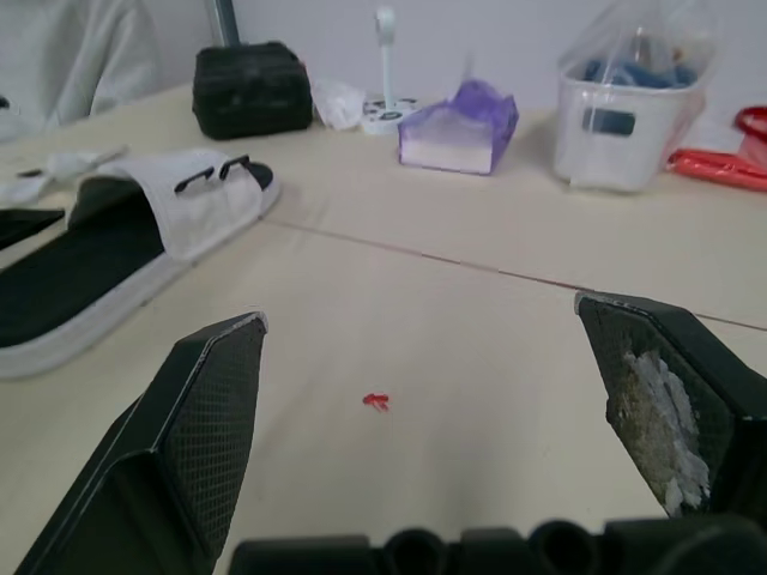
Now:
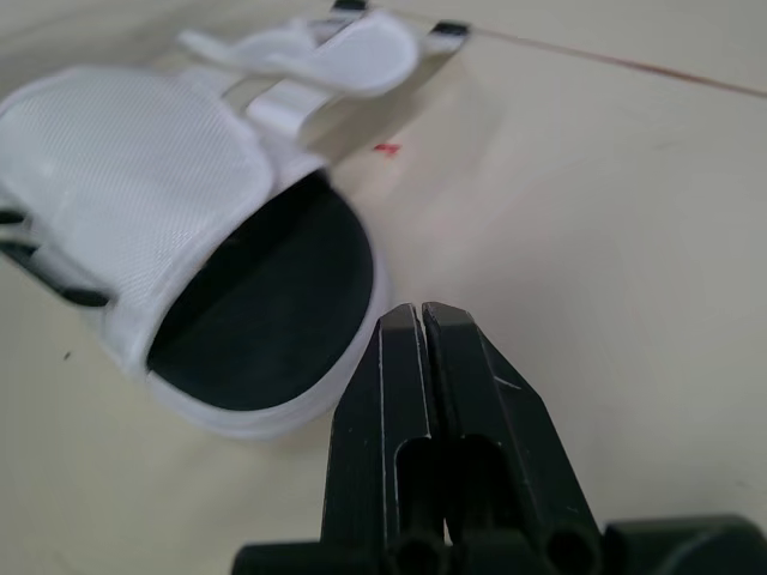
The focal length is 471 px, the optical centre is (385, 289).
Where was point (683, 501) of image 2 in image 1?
out of view
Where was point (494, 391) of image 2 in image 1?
on the gripper
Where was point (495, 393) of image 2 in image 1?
on the gripper
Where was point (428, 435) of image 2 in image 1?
on the gripper
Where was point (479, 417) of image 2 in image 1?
on the gripper
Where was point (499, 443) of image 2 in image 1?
on the gripper
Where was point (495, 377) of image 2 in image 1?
on the gripper
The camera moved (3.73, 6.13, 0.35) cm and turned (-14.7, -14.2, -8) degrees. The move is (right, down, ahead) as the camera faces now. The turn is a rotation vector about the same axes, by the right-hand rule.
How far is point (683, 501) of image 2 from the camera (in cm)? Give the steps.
In image 1: out of view, so can't triangulate
Depth by eye ~ 12.3 cm
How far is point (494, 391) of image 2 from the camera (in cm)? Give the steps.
In image 1: it moves with the camera, so can't triangulate
Depth by eye ~ 6.6 cm
